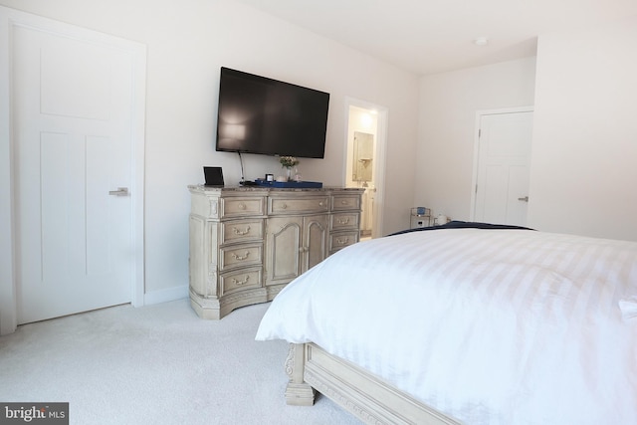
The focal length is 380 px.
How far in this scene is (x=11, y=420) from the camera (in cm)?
166

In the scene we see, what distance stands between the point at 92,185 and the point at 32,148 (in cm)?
43

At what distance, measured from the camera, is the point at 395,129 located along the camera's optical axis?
5359 millimetres

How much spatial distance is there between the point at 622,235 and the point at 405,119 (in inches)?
116

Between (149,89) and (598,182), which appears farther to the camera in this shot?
(598,182)

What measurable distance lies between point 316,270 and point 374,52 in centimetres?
377

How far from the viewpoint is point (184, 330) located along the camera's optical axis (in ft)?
8.64

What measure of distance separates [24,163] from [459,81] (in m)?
4.97

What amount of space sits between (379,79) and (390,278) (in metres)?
4.10

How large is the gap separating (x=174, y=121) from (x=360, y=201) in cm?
198

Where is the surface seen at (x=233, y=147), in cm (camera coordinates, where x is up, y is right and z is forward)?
(57, -75, 336)

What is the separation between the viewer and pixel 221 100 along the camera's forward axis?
3.23 meters

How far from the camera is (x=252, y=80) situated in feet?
11.2

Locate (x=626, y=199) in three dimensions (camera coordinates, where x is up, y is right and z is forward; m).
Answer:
(0.12, 2.88, 3.56)

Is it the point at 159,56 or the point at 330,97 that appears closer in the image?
the point at 159,56

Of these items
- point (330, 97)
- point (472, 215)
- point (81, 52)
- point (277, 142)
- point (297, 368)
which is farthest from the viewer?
point (472, 215)

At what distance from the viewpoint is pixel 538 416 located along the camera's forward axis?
993mm

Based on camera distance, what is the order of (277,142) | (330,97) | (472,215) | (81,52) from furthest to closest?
(472,215), (330,97), (277,142), (81,52)

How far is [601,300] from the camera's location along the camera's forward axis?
1102 millimetres

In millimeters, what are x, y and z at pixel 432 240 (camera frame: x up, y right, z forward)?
(-137, 559, 1866)

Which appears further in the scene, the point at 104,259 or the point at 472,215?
the point at 472,215

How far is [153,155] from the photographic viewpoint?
10.0ft

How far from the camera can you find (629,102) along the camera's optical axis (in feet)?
11.6
